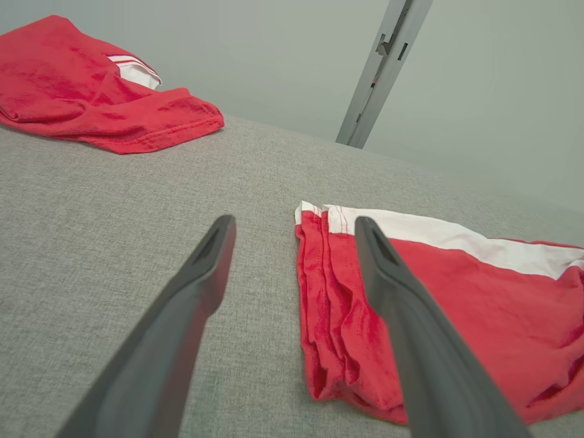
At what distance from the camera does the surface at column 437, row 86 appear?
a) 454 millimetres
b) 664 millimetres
b
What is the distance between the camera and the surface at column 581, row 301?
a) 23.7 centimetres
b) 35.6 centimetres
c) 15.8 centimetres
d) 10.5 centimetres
a
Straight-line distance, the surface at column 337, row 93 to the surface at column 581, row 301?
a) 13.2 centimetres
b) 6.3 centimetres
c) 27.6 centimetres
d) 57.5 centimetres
d
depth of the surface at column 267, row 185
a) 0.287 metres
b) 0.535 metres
a
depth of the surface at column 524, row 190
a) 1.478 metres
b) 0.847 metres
b
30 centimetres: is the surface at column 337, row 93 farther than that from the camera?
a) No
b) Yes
b
